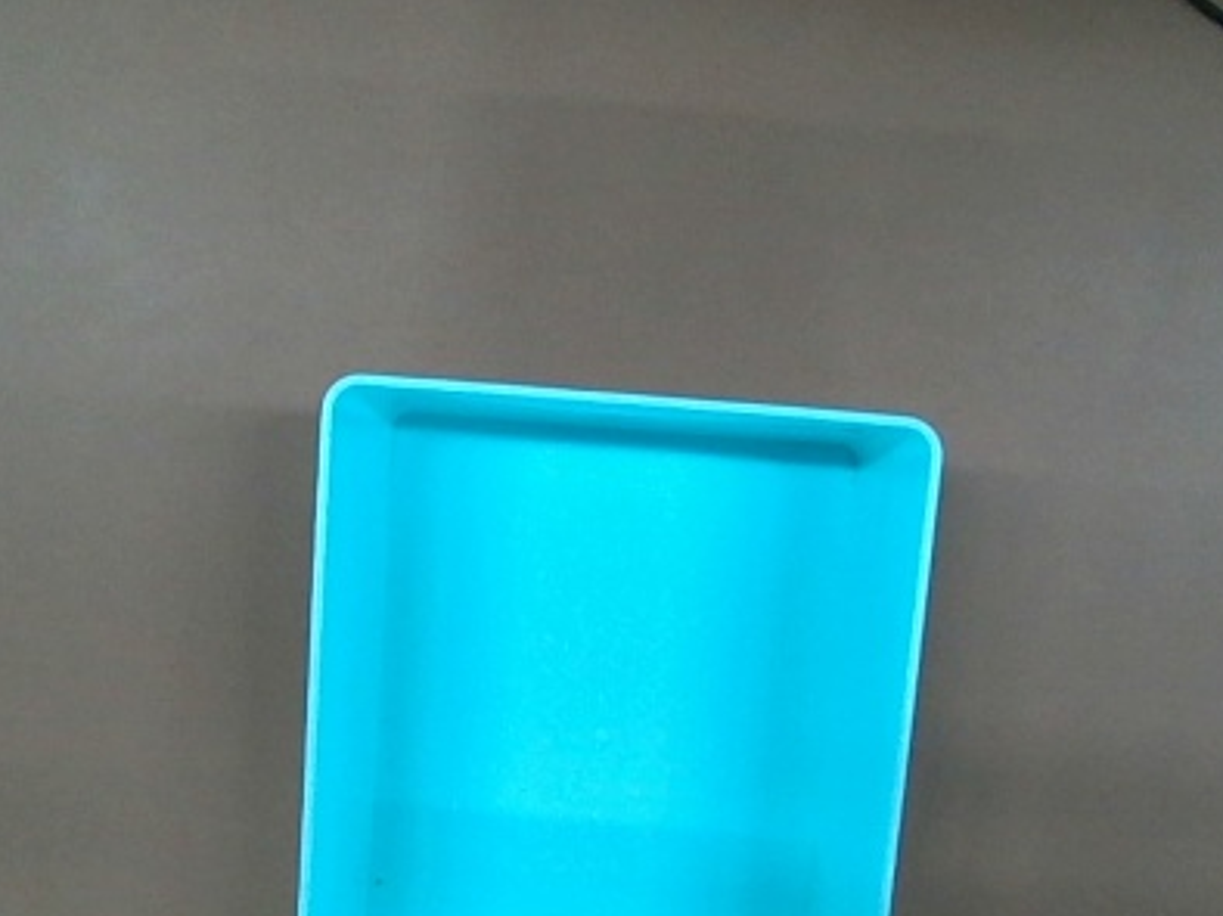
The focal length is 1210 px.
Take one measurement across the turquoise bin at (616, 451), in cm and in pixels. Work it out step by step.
Physical span ≈ 24.5 cm
Opposite edges: (305, 755), (902, 805)
Apparent span = √((902 - 305)² + (805 - 755)²) = 599 px
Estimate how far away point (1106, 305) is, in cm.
55.6
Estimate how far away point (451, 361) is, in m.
0.567
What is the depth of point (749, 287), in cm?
55.9
